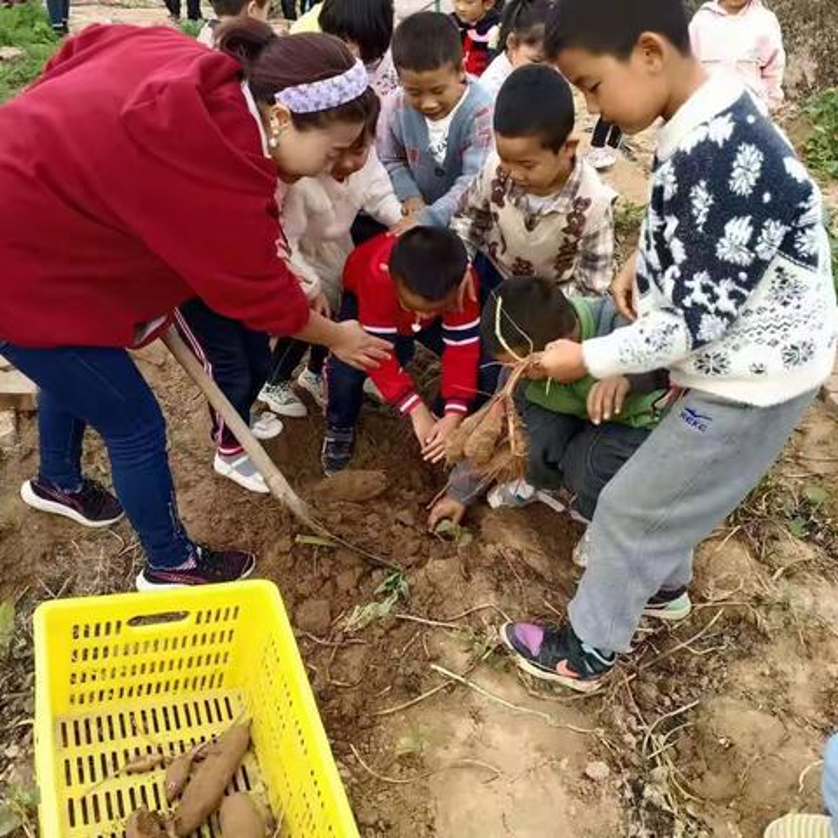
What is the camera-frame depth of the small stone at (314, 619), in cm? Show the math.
Opposite edges: (292, 617), (331, 617)
True size across the line of sight ≈ 10.3 cm
Size in pixels = 331 − 292 = 39 px
Focal length ≈ 920 px
Distance = focal length × true size / size in pixels = 920 × 10.3 / 39 = 243.0 cm
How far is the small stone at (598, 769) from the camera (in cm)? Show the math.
Opposite edges: (583, 771), (610, 771)
True size across the line of sight ≈ 6.4 cm
Size in pixels = 610 − 583 = 27 px
Distance = focal length × true size / size in pixels = 920 × 6.4 / 27 = 218.1 cm
